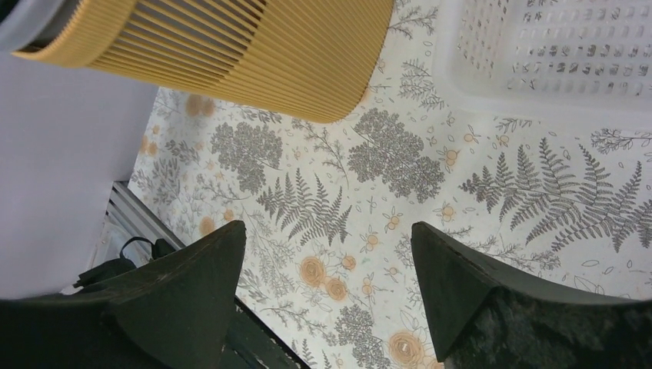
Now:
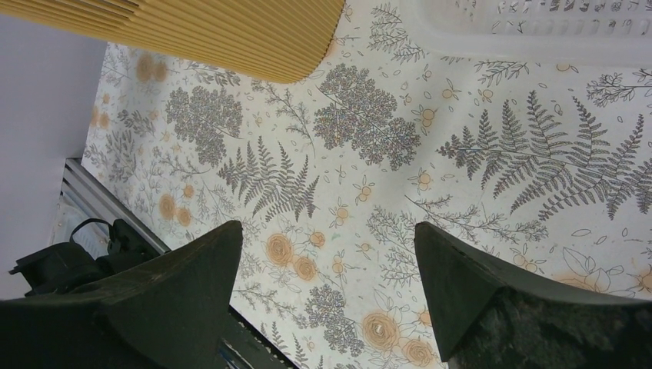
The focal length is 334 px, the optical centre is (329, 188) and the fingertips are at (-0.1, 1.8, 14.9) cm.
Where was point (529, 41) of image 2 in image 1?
[540, 96]
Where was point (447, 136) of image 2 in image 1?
[468, 174]
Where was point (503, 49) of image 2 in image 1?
[518, 102]
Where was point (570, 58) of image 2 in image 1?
[575, 113]
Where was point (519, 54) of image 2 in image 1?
[531, 107]
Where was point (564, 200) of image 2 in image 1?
[574, 234]
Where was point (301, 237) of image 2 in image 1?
[333, 260]
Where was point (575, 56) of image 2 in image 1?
[580, 111]
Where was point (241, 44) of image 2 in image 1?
[283, 88]
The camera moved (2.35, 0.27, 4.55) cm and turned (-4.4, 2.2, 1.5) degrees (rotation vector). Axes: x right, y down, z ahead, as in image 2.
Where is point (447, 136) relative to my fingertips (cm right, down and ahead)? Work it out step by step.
Match in image 1: (468, 174)
Lens distortion: small
Without the rotation = (468, 174) rotated by (4.4, -2.2, -1.5) degrees = (453, 145)
Shift in y = 145 - 136 = 9 px, too small to triangulate
Depth by eye ~ 30.3 cm
Right of the camera = (x - centre x) * depth / focal length = (447 - 329) * 30.3 / 334 = 10.7 cm
Down from the camera = (y - centre y) * depth / focal length = (136 - 188) * 30.3 / 334 = -4.7 cm
Offset = (right, down, depth) - fingertips = (10.7, -4.7, 30.3) - (-0.1, 1.8, 14.9) = (10.8, -6.5, 15.4) cm
Between the fingers? no
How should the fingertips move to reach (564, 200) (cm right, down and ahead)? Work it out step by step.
Match in image 1: (574, 234)
Lens distortion: small, but the shift is too small to rely on once the turn is undone
Depth by eye ~ 26.2 cm
Right of the camera ~ 18.7 cm
Down from the camera ~ 1.0 cm
Offset = (right, down, depth) - fingertips = (18.7, 1.0, 26.2) - (-0.1, 1.8, 14.9) = (18.8, -0.8, 11.3) cm
Between the fingers? no
